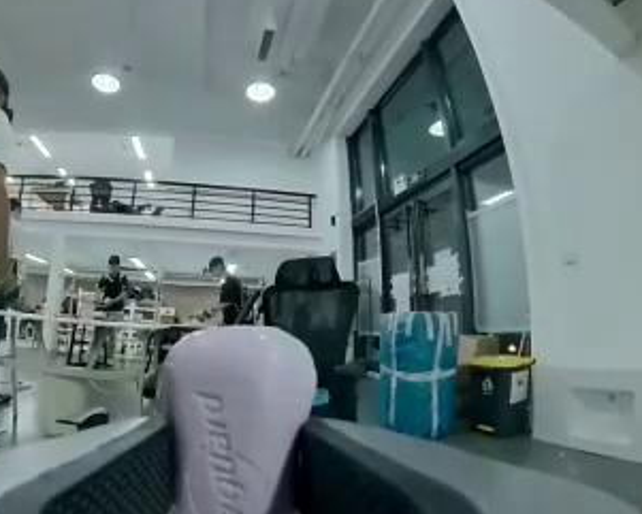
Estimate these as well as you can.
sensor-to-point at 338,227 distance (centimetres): 535
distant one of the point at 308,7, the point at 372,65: point at 372,65
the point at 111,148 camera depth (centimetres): 511
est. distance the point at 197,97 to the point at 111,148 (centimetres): 196
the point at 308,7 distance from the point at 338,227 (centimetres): 326
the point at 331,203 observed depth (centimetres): 559
